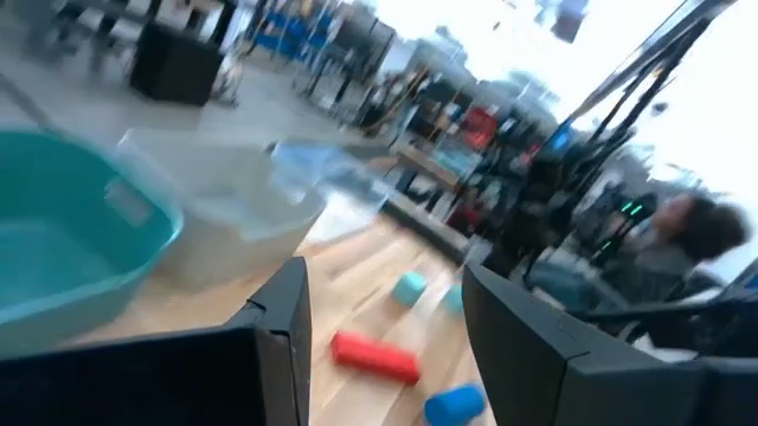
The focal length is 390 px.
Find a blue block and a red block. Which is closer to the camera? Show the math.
Blue block: pixel (411, 283), depth ≈ 50.1 cm
Red block: pixel (370, 355), depth ≈ 35.5 cm
Depths: 35.5 < 50.1
Closer: red block
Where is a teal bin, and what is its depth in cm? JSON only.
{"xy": [88, 231], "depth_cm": 29.6}
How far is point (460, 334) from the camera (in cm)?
50.9
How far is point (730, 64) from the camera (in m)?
2.471
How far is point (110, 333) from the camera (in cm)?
25.6
